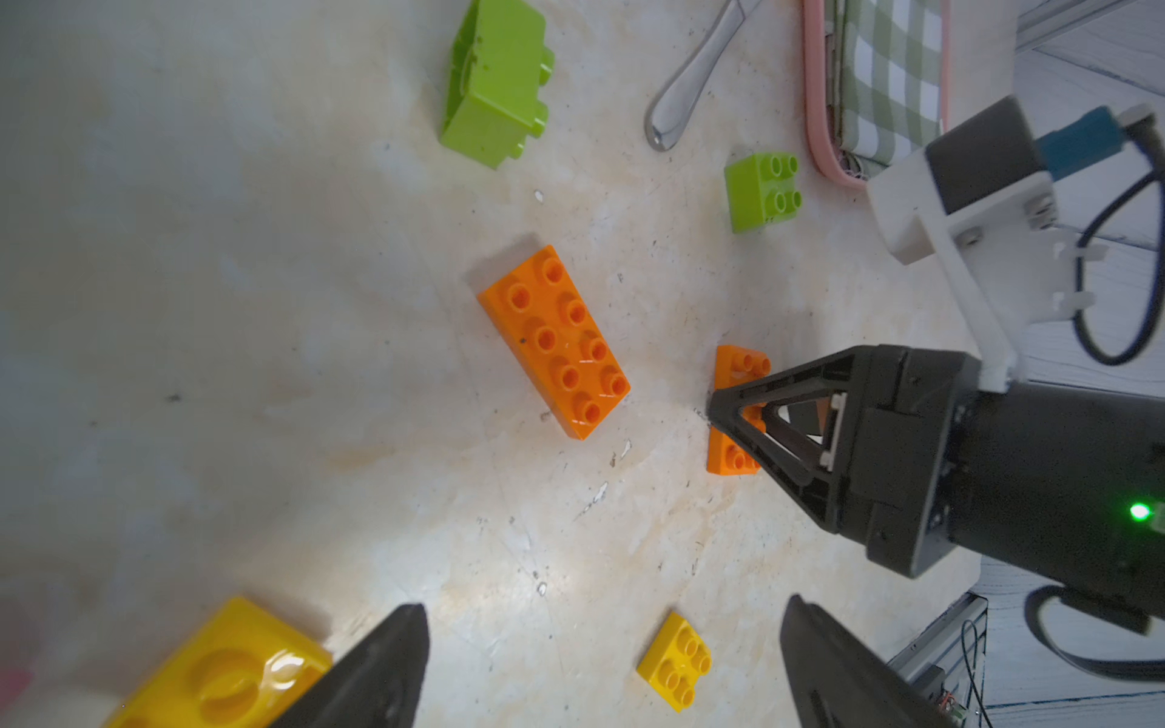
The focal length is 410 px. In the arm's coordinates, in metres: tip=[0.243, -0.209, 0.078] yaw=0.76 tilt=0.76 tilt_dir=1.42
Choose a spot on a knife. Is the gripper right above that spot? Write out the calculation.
Knife: pixel (669, 112)
Where the gripper would land: (488, 530)
Gap right in the picture ≈ 0.084 m
Gap up in the picture ≈ 0.163 m
Picture right, in the arm's axes = (cos(yaw), sin(yaw)) = (cos(0.76), sin(0.76)) = (0.725, 0.689)
Picture up, in the arm's axes = (-sin(yaw), cos(yaw)) = (-0.689, 0.725)
Move = gap right × picture right + gap up × picture up = 0.084 × (0.725, 0.689) + 0.163 × (-0.689, 0.725) = (-0.051, 0.176) m
Goal = tip + move = (0.243, -0.209) + (-0.051, 0.176) = (0.192, -0.033) m
Length of the move = √((-0.051)² + 0.176²) = 0.183 m
Lined up (within 0.02 m)? 0.183 ≥ 0.02, so no
